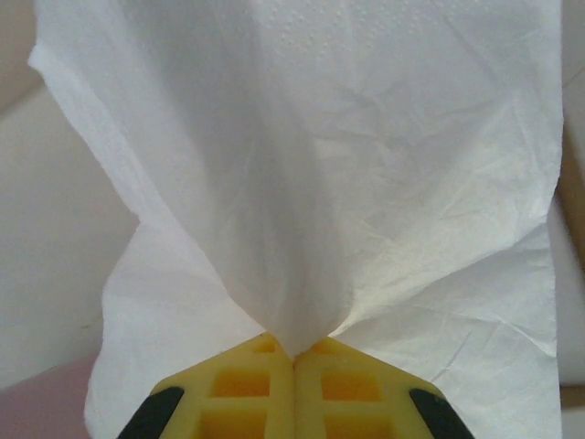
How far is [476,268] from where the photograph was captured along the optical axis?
19.6 centimetres

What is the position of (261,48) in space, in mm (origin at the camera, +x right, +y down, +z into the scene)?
(-18, -105, 218)

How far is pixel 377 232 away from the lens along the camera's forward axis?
0.655ft

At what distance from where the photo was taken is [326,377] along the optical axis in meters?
0.071

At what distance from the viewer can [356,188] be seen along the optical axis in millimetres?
205

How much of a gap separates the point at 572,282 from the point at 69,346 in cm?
39.3

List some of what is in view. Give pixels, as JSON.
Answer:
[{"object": "napkin", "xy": [301, 165]}]

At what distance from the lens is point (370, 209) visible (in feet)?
0.663

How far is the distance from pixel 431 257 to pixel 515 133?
3.36 inches

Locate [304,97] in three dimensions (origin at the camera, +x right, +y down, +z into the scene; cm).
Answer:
(0.8, -7.2, 21.3)

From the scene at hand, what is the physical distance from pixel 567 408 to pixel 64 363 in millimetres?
386

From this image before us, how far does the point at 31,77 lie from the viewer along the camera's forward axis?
1.150 feet

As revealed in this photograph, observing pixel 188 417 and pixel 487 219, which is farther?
pixel 487 219

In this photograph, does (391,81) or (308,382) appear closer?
(308,382)

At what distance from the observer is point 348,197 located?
20.4cm

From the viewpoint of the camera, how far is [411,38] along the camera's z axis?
0.210 metres

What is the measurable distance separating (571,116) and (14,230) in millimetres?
474

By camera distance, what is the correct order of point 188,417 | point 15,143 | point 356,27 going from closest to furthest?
1. point 188,417
2. point 356,27
3. point 15,143
